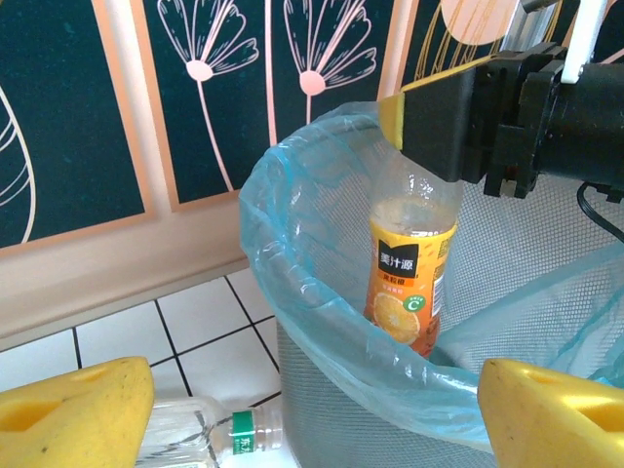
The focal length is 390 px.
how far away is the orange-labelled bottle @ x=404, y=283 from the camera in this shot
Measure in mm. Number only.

280

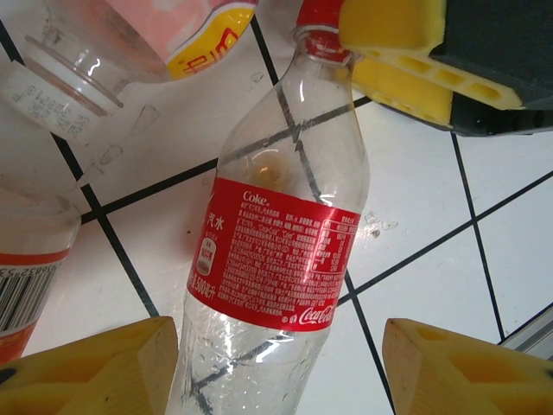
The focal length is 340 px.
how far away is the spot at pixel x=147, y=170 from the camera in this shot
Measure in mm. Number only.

154

